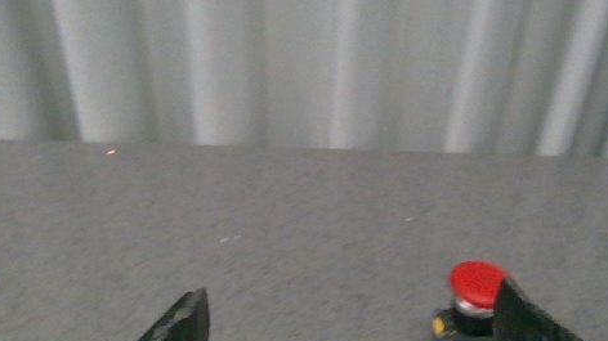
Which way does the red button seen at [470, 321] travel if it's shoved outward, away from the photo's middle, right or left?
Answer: right
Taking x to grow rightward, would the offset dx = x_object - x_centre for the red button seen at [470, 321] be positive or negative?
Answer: positive
